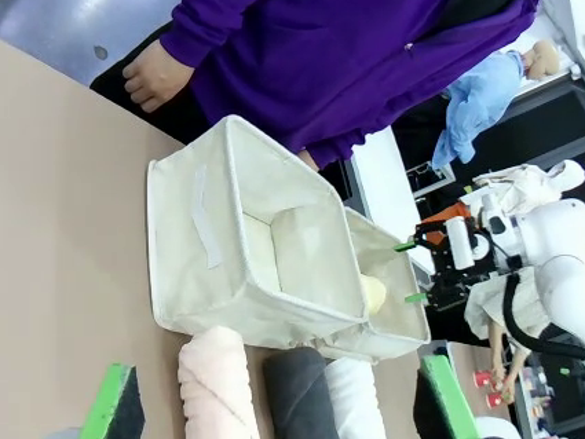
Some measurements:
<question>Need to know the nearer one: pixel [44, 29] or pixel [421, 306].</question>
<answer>Pixel [421, 306].</answer>
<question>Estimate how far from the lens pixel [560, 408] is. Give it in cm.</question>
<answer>370.8 cm.</answer>
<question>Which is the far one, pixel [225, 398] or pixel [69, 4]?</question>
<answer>Pixel [69, 4].</answer>
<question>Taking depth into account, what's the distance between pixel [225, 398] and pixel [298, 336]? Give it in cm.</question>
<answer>20.7 cm.</answer>
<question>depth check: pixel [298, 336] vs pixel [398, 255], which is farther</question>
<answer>Pixel [398, 255].</answer>
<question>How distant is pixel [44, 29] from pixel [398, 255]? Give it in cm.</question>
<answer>151.0 cm.</answer>
